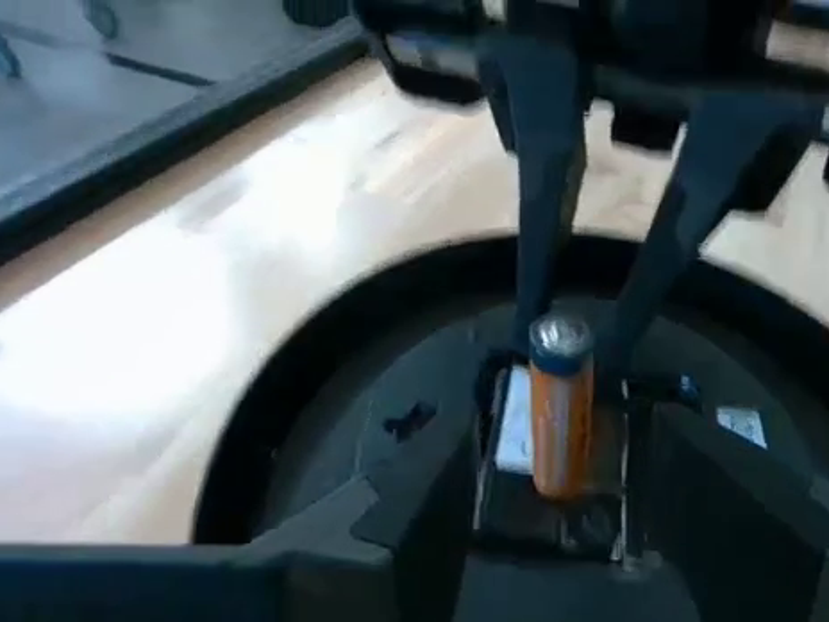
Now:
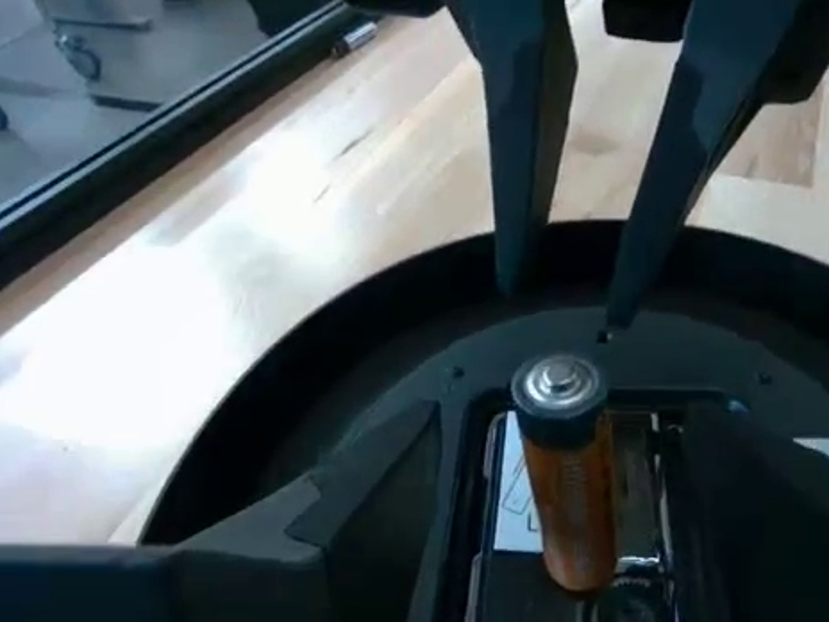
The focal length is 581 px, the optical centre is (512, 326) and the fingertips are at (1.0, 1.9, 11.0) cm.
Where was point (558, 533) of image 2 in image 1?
[546, 445]
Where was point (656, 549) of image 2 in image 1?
[615, 478]
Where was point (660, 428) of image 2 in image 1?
[628, 395]
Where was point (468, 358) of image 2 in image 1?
[482, 326]
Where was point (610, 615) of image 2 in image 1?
[576, 519]
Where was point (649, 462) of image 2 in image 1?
[619, 417]
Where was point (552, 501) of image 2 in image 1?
[546, 416]
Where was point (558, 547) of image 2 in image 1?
[544, 459]
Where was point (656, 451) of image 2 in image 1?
[625, 411]
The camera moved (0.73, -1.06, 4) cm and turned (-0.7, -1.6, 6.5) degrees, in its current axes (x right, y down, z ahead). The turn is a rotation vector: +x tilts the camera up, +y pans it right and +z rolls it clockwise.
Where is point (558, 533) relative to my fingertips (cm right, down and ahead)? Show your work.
Same point in image 1: (546, 445)
Lens distortion: small
Corrected for the turn = (546, 445) rotated by (0.7, 1.6, -6.5) degrees = (575, 432)
Parallax in y = 432 − 533 = -101 px
Pixels from centre = 432 − 326 = 106 px
Depth = (focal length × move down − pixels from centre × move ahead) ÷ parallax = (581 × (-1.06) − 106 × 4) ÷ (-101) = (-615.86 − 424) ÷ (-101) = -1039.86 ÷ (-101) = 10.3 cm
Right of the camera = (x − centre x) × depth ÷ focal length = (558 − 512) × 10.3 ÷ 581 = 0.8 cm
Down from the camera = (y − centre y) × depth ÷ focal length = (533 − 326) × 10.3 ÷ 581 = 3.7 cm
From the fingertips = (right, down, depth) − fingertips = (0.8, 3.7, 10.3) − (1.0, 1.9, 11.0) = (-0.2, 1.8, -0.7) cm
Would the fingertips close on that exact spot? maybe
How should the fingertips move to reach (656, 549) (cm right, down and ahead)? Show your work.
Same point in image 1: (615, 478)
Lens distortion: small
Corrected for the turn = (615, 478) rotated by (0.7, 1.6, -6.5) degrees = (648, 458)
Parallax in y = 458 − 549 = -91 px
Pixels from centre = 458 − 326 = 132 px
Depth = (focal length × move down − pixels from centre × move ahead) ÷ parallax = (581 × (-1.06) − 132 × 4) ÷ (-91) = (-615.86 − 528) ÷ (-91) = -1143.86 ÷ (-91) = 12.6 cm
Right of the camera = (x − centre x) × depth ÷ focal length = (656 − 512) × 12.6 ÷ 581 = 3.1 cm
Down from the camera = (y − centre y) × depth ÷ focal length = (549 − 326) × 12.6 ÷ 581 = 4.8 cm
From the fingertips = (right, down, depth) − fingertips = (3.1, 4.8, 12.6) − (1.0, 1.9, 11.0) = (2.1, 2.9, 1.6) cm
Would the fingertips close on that exact spot? no
